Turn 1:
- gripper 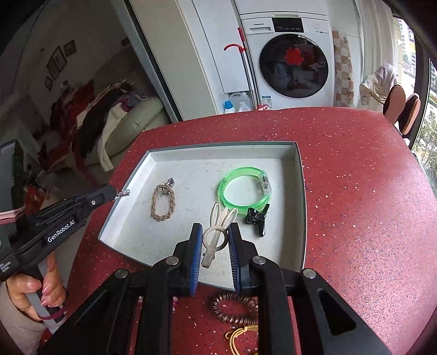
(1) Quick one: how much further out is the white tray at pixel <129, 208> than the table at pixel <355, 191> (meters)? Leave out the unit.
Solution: 0.104
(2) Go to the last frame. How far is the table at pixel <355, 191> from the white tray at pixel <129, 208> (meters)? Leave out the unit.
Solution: 0.389
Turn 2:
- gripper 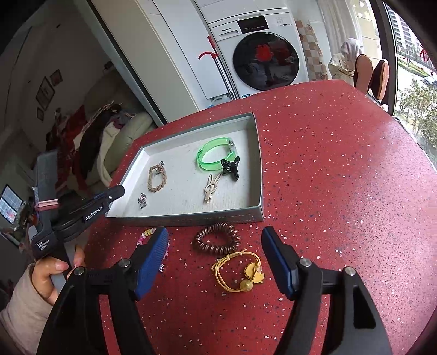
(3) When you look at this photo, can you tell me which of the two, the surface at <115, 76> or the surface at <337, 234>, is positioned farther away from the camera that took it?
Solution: surface at <115, 76>
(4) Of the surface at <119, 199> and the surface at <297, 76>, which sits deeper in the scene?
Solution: surface at <297, 76>
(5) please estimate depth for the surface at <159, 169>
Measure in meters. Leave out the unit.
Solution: 0.337
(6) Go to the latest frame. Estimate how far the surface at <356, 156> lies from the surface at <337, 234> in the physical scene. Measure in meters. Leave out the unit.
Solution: 0.135
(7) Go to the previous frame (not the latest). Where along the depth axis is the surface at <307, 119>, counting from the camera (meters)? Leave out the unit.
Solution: 0.314
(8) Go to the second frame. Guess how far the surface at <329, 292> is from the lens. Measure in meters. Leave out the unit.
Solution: 0.055
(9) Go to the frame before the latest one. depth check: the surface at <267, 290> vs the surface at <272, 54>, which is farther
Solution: surface at <272, 54>
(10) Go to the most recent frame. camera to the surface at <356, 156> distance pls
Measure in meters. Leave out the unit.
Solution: 0.187
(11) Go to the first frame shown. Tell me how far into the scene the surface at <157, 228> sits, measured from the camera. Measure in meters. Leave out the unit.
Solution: 0.244
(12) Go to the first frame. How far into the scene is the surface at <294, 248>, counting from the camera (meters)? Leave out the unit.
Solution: 0.168
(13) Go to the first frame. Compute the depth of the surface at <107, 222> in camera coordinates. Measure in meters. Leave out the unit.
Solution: 0.243
